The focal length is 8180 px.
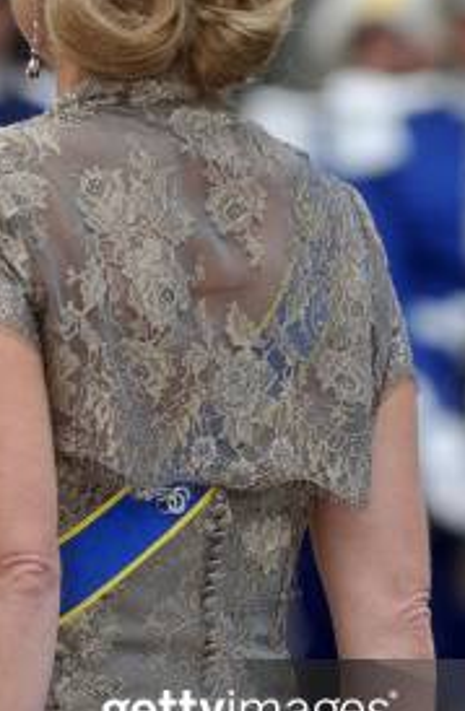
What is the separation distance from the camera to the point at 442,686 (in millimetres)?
8184

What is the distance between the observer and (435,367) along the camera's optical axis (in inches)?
642

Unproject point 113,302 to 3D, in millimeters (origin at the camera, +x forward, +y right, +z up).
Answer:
(6896, -101, 45)

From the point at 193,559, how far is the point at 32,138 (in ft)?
1.27

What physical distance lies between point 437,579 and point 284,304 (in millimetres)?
8980

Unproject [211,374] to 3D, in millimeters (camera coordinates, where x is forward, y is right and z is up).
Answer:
(7016, -18, -17)

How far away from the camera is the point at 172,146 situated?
7062mm

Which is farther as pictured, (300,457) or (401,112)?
(401,112)

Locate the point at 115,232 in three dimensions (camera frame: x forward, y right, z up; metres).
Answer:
(6.92, -0.10, 0.10)

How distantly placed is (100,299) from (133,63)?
0.26 meters

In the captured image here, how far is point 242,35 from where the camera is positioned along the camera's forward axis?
708 cm

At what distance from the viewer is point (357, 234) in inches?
288

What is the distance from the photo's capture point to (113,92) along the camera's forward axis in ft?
23.3

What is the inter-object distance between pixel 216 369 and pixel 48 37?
344 millimetres

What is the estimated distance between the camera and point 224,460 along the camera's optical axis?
7.03 metres

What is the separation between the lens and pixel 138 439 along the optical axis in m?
6.91

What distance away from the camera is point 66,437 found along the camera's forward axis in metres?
6.89

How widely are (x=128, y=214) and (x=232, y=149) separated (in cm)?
22

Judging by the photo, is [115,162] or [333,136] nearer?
[115,162]

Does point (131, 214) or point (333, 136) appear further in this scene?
point (333, 136)

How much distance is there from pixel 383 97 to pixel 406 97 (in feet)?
0.22
